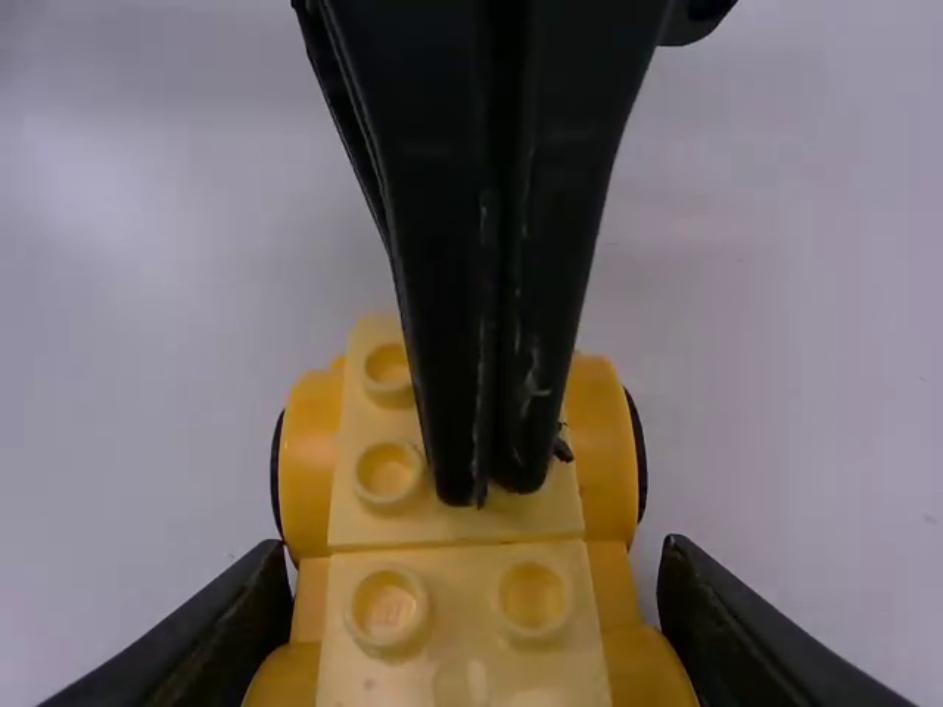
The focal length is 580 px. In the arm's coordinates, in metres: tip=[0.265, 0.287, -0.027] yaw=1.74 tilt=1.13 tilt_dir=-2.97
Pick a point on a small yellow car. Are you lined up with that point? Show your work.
Small yellow car: at (380, 508)
Where the gripper would land if it went straight down: (477, 572)
Gap right in the picture: about -0.012 m
Gap up in the picture: about -0.002 m
Picture right, in the arm's axes = (cos(yaw), sin(yaw)) = (cos(1.74), sin(1.74)) = (-0.168, 0.986)
Picture up, in the arm's axes = (-sin(yaw), cos(yaw)) = (-0.986, -0.168)
Move = gap right * picture right + gap up * picture up = -0.012 * (-0.168, 0.986) + (-0.002) * (-0.986, -0.168) = (0.004, -0.011) m
New position = tip + move = (0.265, 0.287) + (0.004, -0.011) = (0.269, 0.276) m
Length of the move = sqrt(0.004^2 + (-0.011)^2) = 0.012 m
Lined up (within 0.02 m)? 0.012 < 0.02, so yes
